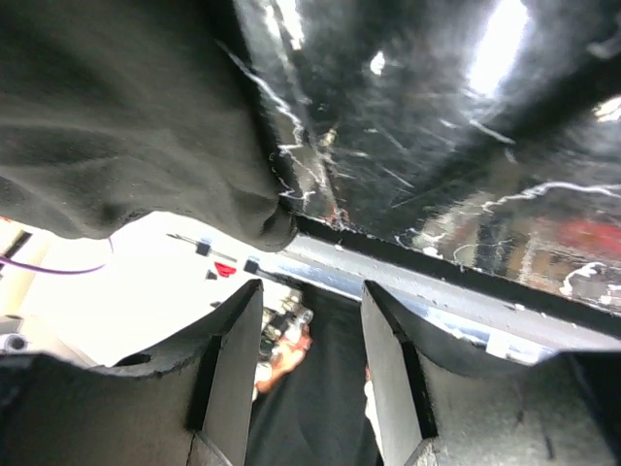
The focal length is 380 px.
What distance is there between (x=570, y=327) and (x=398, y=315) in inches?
4.67

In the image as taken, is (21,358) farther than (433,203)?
No

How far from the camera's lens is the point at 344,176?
0.087 metres

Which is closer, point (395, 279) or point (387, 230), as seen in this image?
point (387, 230)

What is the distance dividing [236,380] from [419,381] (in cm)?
5.3

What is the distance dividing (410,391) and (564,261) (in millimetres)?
50

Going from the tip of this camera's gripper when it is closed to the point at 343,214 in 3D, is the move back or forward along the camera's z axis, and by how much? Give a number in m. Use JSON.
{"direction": "back", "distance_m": 0.027}

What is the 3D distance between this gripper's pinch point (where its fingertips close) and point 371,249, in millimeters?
44

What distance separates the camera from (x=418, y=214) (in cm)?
9.5

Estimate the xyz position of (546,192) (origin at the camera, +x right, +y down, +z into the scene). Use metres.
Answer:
(0.037, -0.007, 0.060)

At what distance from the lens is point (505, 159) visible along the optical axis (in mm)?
55

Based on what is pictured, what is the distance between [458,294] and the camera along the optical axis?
189 mm

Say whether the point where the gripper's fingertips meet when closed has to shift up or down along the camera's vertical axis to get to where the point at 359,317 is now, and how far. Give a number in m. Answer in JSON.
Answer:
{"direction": "down", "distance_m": 0.189}

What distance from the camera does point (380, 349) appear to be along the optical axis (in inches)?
4.14

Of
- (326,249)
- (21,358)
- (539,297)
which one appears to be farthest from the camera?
(326,249)

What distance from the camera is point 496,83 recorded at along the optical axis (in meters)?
0.041

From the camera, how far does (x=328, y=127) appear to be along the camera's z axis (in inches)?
2.58

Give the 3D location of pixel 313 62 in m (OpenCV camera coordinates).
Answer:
(0.000, -0.022, 0.049)

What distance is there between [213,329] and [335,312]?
924mm

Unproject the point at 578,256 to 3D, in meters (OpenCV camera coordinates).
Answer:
(0.059, 0.004, 0.084)

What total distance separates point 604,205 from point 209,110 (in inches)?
2.51

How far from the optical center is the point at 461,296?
0.192 metres

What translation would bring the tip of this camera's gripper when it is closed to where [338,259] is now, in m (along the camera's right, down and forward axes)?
(0.015, -0.006, 0.071)

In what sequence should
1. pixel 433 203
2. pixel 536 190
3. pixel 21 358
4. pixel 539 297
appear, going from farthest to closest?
pixel 539 297
pixel 433 203
pixel 536 190
pixel 21 358

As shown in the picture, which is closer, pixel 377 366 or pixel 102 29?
pixel 102 29

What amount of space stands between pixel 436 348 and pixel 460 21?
0.062 metres

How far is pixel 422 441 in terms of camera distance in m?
0.066
